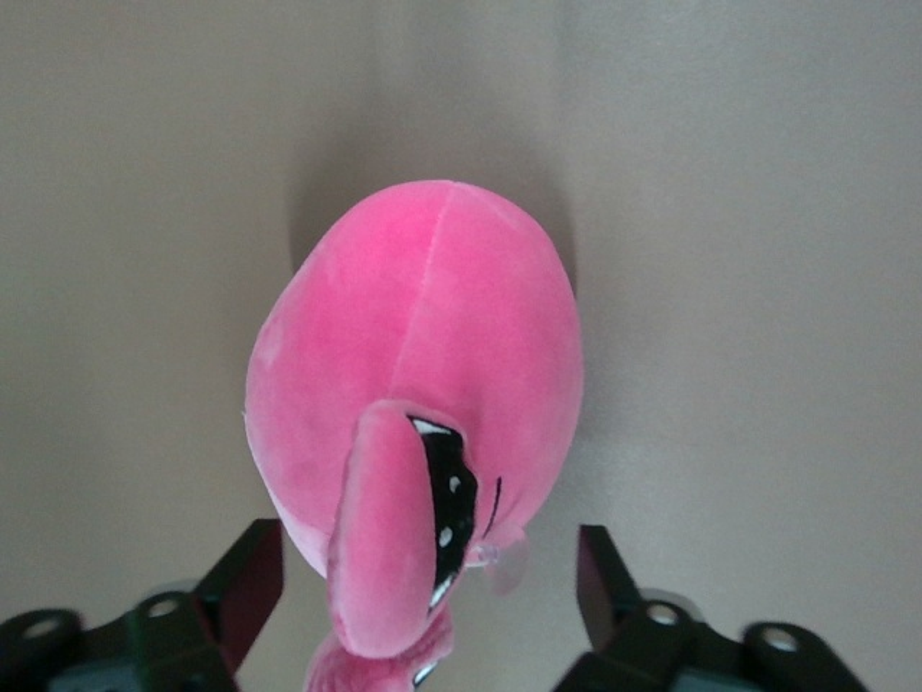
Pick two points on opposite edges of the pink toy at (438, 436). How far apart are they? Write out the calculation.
True size ≈ 13.4 cm
Opposite edges: (248, 436), (572, 436)
Size in pixels = 572 - 248 = 324 px
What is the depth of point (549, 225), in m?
0.28
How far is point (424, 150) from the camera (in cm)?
27.8
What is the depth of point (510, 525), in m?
0.22
